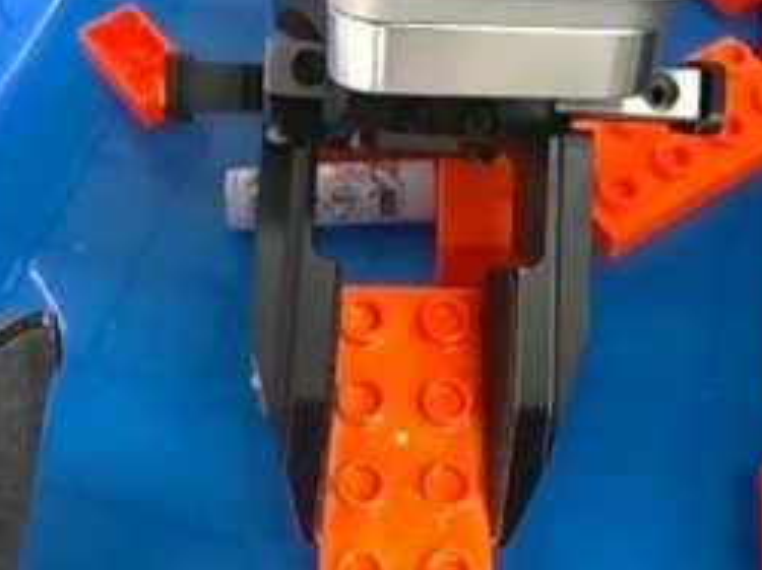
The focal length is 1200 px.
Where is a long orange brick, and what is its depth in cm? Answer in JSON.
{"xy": [409, 443], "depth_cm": 21.4}
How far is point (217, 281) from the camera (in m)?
0.25
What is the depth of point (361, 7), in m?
0.15
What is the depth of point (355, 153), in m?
0.25
